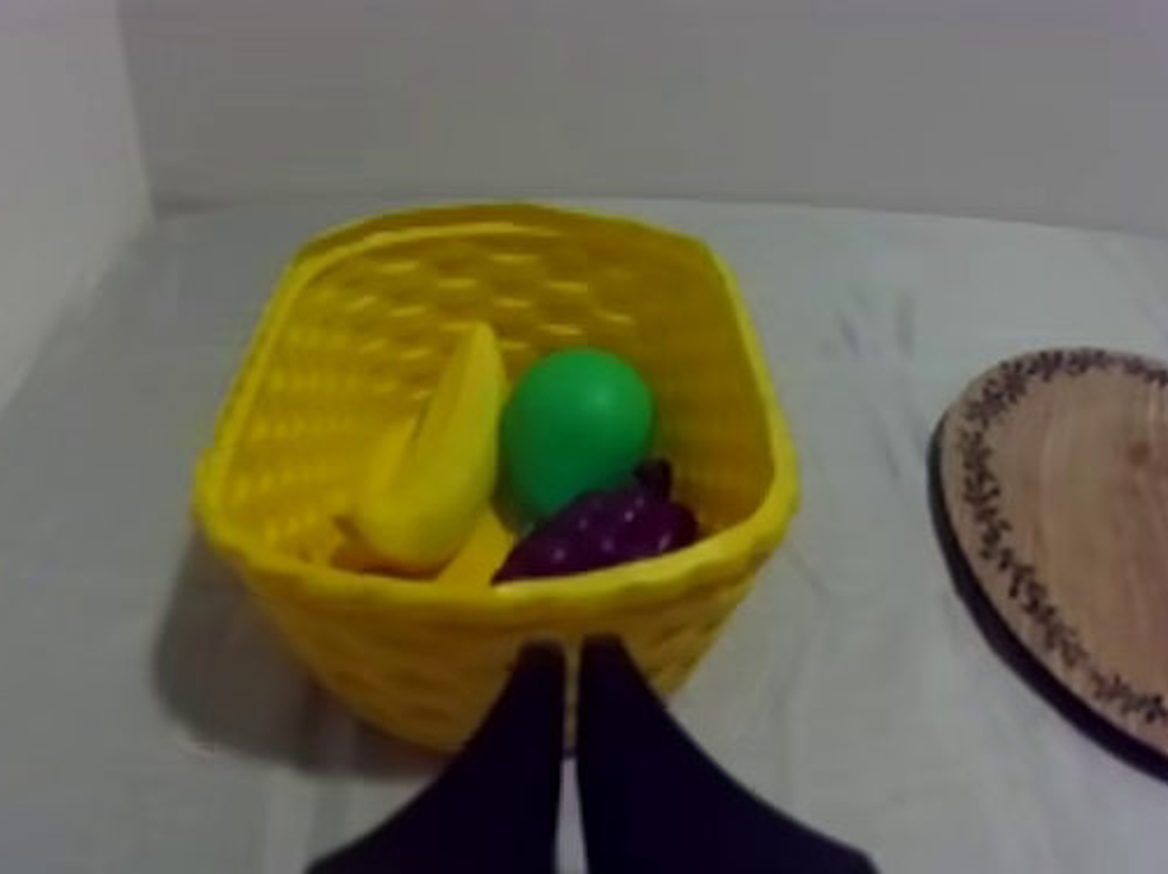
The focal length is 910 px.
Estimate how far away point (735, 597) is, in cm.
27.5
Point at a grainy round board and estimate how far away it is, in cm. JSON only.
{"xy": [1134, 495], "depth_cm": 41.0}
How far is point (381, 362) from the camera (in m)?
0.427
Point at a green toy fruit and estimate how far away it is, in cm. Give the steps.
Location: (579, 402)
Opposite edges: (505, 455), (650, 391)
Span in the image = sqrt((650 - 505)^2 + (455 - 391)^2) = 158 px
True span: about 6.7 cm
Distance from the camera = focal length * true span / span in the image = 910 * 6.7 / 158 = 38.6 cm
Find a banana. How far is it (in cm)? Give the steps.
Location: (423, 504)
Opposite edges: (371, 553), (507, 384)
Span in the image = sqrt((507 - 371)^2 + (553 - 384)^2) = 217 px
True span: about 9.8 cm
Distance from the camera = focal length * true span / span in the image = 910 * 9.8 / 217 = 41.1 cm
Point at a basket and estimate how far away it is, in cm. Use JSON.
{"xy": [574, 278], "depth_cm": 42.0}
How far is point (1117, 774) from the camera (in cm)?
29.1
